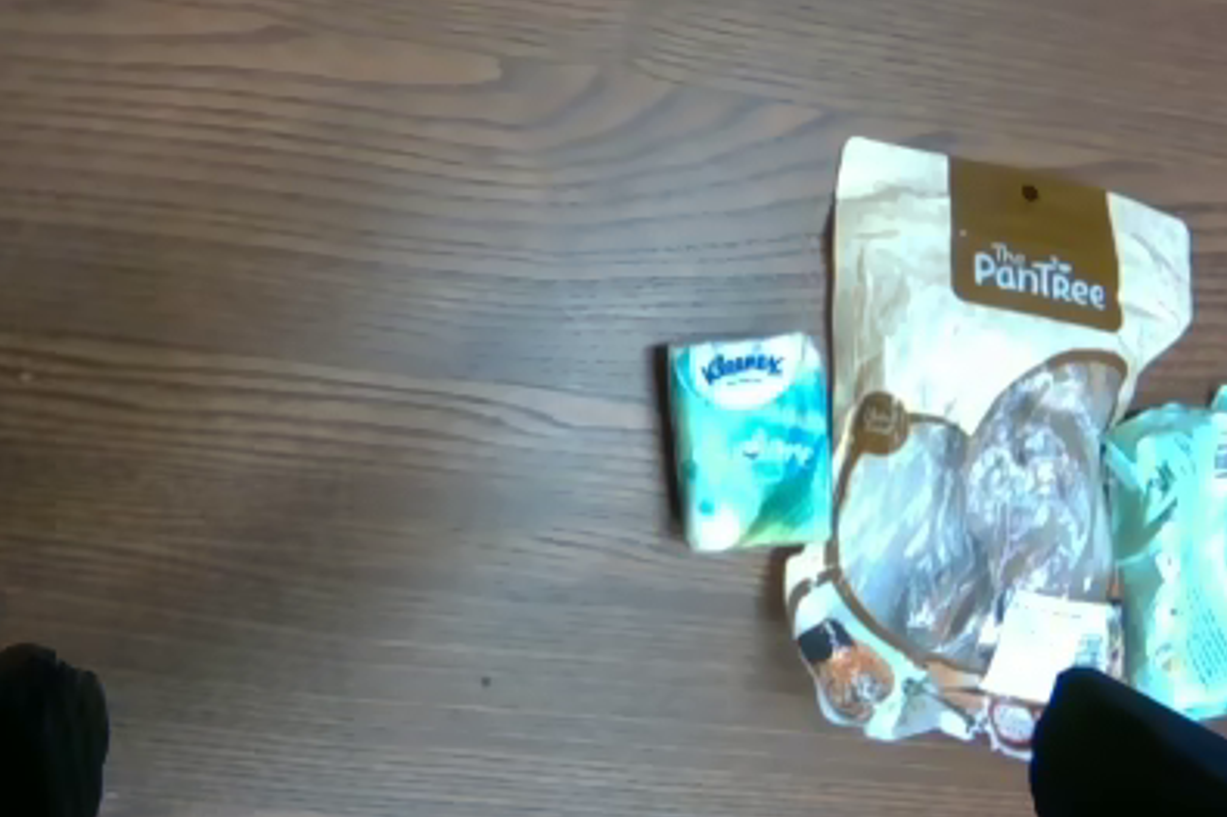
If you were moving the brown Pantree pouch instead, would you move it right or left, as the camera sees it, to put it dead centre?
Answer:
left
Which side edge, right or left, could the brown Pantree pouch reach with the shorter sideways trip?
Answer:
right
